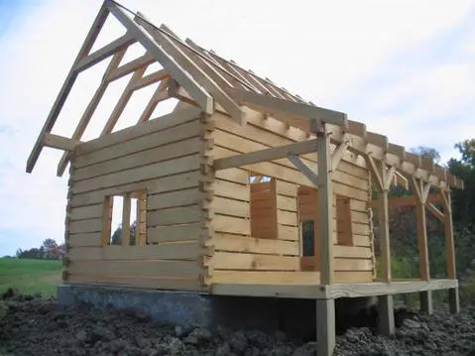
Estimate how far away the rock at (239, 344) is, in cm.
659.4
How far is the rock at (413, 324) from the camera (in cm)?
839.1
